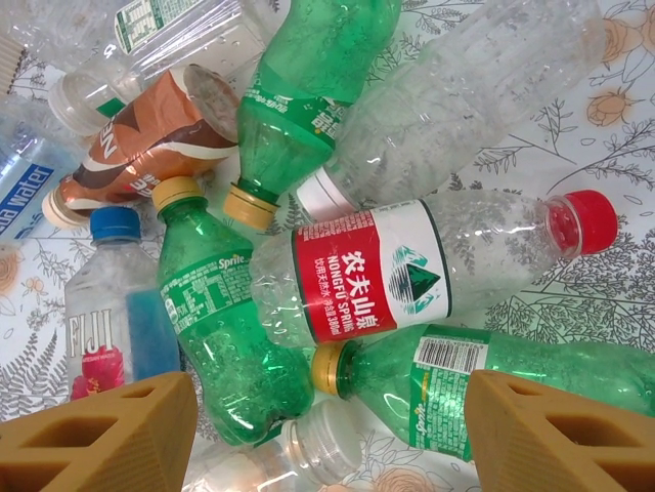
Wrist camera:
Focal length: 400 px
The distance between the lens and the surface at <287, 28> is 22.0 cm.
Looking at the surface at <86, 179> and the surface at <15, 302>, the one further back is the surface at <15, 302>.
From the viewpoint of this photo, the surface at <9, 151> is 27.3 cm away.
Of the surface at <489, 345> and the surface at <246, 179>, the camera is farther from the surface at <246, 179>.
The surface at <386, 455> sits 23.8 cm from the camera.
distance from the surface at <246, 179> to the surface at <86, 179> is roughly 11.6 cm
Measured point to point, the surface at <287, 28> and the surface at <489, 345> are 19.4 cm apart.
